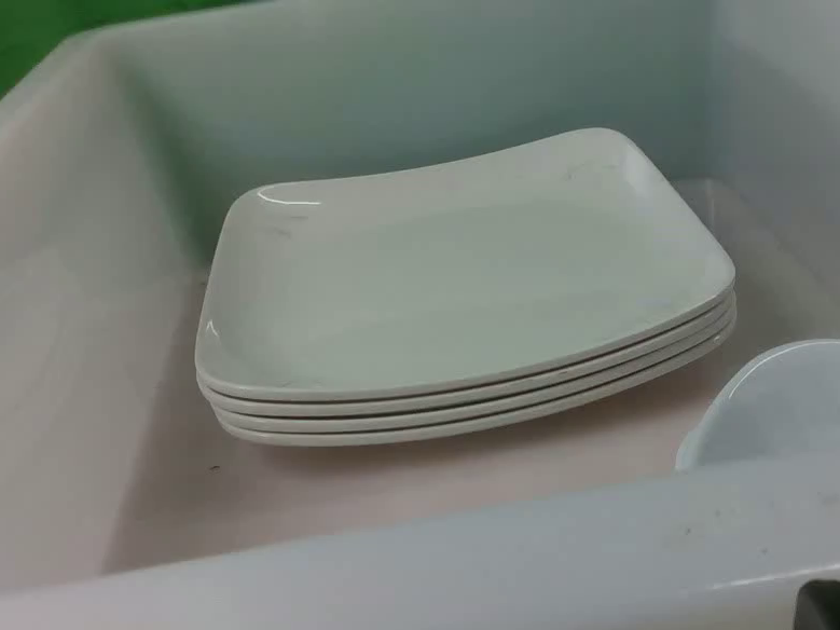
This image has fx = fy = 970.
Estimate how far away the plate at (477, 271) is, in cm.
44.1
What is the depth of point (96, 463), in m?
0.388
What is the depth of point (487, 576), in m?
0.143
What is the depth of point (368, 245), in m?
0.510
